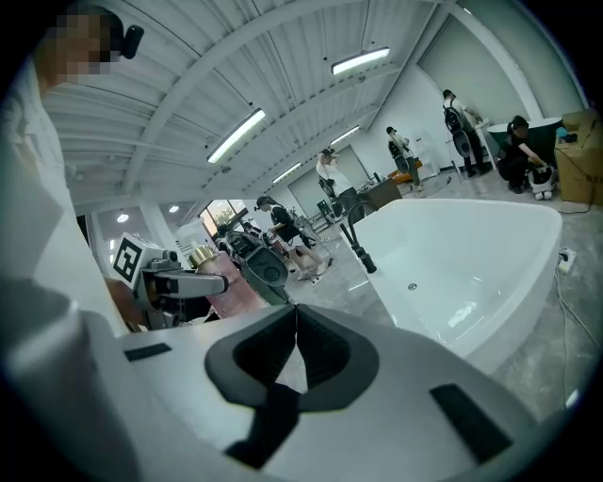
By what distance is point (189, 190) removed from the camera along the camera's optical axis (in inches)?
109.63

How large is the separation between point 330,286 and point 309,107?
343.0 cm

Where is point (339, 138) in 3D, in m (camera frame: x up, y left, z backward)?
(3.343, -1.333, -4.182)

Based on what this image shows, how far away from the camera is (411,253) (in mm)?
1146

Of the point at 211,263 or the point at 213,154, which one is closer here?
the point at 211,263

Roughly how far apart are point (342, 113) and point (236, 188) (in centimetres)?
399.0

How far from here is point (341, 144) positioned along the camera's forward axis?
445.0 cm

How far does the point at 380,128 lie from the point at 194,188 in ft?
19.69

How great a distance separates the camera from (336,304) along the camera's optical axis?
1.37m

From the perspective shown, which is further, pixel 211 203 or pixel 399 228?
pixel 211 203

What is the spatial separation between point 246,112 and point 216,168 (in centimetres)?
147.8

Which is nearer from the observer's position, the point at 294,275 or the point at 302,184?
the point at 294,275

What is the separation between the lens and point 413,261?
3.463 ft

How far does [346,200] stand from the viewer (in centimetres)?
228.1

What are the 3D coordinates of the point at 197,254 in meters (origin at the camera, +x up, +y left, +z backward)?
(-0.026, 0.156, -0.189)

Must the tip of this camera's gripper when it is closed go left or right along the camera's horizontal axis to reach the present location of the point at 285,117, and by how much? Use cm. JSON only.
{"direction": "left", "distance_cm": 30.6}

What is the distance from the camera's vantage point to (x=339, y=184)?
226.2 cm

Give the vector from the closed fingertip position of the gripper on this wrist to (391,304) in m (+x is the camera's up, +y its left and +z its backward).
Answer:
(-0.163, -0.300, -0.282)

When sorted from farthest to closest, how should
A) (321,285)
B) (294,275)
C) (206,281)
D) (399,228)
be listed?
1. (294,275)
2. (321,285)
3. (399,228)
4. (206,281)

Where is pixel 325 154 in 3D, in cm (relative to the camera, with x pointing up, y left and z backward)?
(140.7, -42.9, -221.3)

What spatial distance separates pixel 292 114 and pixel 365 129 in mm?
3493

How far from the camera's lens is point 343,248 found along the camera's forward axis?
2615mm

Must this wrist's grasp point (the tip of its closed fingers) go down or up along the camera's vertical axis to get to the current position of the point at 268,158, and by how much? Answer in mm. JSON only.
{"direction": "up", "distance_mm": 2339}

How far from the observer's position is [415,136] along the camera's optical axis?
2.67m

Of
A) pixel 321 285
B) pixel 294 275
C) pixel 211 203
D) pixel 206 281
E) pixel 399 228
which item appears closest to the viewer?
pixel 206 281

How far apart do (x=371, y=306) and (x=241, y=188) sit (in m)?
4.95

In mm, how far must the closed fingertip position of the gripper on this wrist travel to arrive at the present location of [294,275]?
2752
